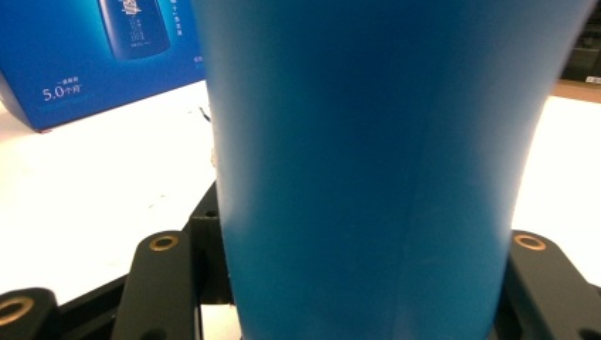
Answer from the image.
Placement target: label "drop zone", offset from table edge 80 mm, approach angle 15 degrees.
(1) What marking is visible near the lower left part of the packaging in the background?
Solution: The packaging bears the number 5.0 alongside small white printed characters.
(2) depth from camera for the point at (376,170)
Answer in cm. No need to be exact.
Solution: Close to 4 cm.
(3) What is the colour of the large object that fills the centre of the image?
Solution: Blue
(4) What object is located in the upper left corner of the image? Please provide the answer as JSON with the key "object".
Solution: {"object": "box"}
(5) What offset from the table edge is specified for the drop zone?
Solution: The specified offset from the table edge is 80 mm.
